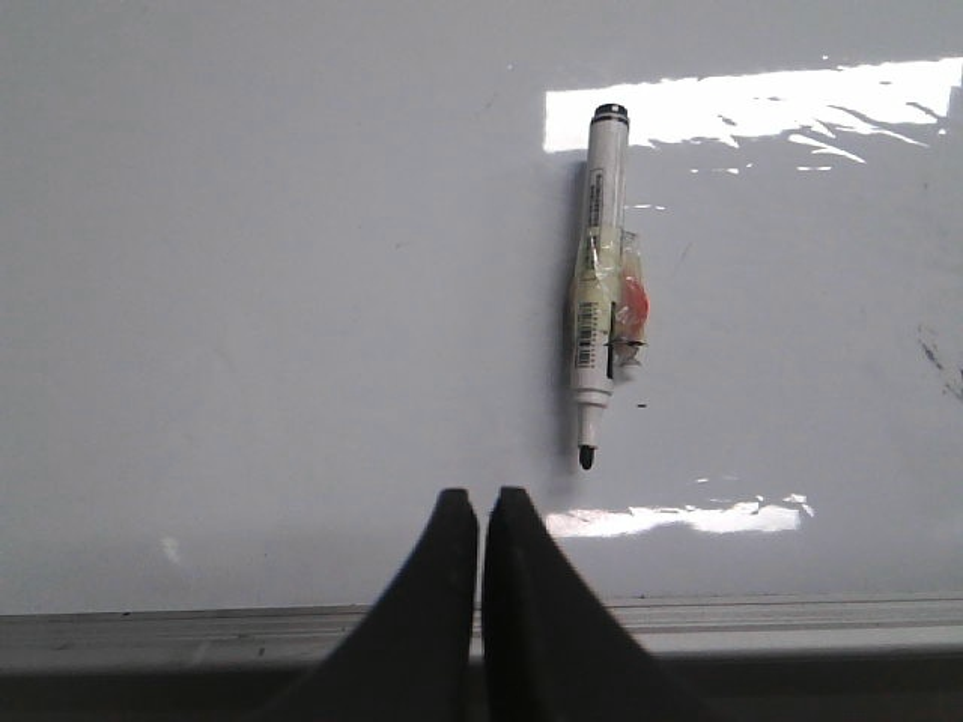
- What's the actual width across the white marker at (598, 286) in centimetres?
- 1.6 centimeters.
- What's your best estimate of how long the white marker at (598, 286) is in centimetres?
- 13.5 centimeters.
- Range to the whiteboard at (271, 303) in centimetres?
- 28.2 centimeters.
